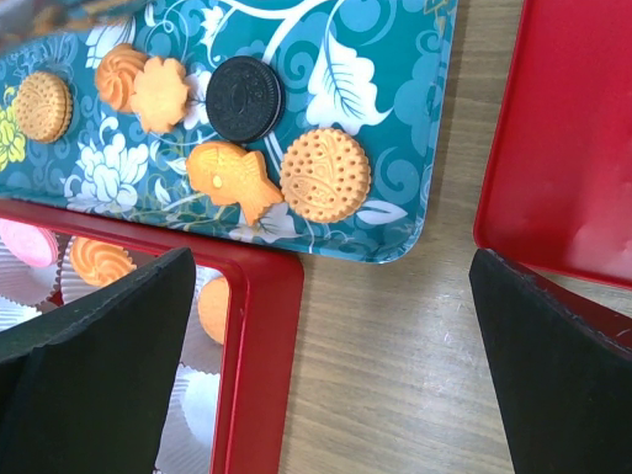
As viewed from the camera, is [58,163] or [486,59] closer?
[486,59]

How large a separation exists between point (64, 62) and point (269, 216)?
7.78 inches

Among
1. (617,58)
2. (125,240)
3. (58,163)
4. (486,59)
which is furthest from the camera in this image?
(58,163)

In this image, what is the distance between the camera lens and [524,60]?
21.5 centimetres

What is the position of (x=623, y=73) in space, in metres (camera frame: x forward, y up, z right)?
(0.198, 0.068, 0.129)

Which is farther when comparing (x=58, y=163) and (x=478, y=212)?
(x=58, y=163)

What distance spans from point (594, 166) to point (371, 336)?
0.132 m

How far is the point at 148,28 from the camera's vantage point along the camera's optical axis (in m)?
0.306

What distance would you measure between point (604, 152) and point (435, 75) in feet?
0.271

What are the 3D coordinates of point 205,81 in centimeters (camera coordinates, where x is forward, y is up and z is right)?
(28.7, 9.1, -6.5)

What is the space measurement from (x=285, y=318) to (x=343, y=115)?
11.0cm

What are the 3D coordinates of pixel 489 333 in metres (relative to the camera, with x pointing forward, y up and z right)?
(0.138, -0.028, 0.051)

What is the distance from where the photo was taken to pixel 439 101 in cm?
21.9

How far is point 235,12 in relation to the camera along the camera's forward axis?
0.278 meters

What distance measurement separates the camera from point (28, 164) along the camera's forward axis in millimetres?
362

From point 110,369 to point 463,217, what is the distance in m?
0.176

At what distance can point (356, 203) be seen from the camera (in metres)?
0.240

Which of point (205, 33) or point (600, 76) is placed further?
point (205, 33)

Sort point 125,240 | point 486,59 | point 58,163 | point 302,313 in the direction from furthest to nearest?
point 58,163 → point 302,313 → point 125,240 → point 486,59

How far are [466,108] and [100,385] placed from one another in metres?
0.197

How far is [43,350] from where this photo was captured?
3.16 inches

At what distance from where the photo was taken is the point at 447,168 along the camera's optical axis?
23.2cm

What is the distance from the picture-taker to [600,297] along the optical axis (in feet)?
0.668
